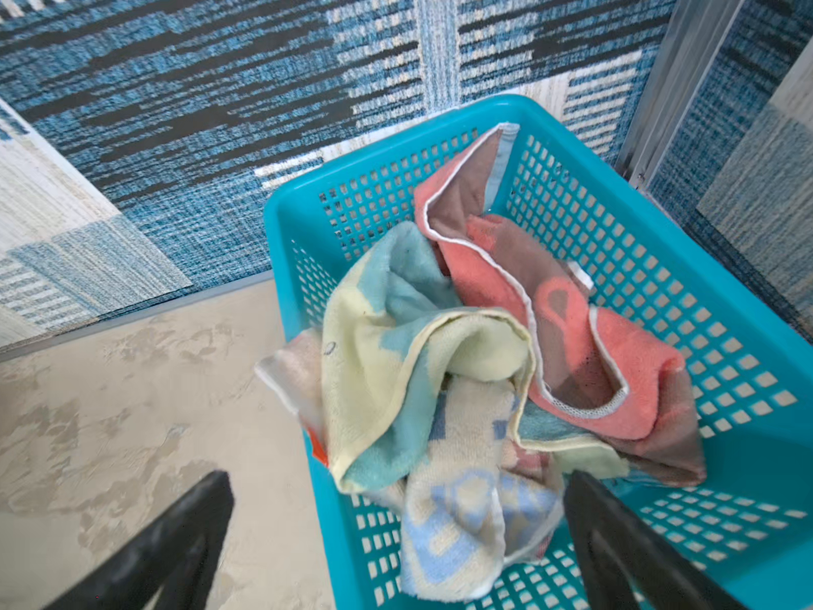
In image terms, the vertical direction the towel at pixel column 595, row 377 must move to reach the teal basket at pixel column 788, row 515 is down.
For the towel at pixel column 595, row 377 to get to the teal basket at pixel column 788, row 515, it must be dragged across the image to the right.
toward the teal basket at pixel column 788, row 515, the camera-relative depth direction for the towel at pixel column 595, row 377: closer
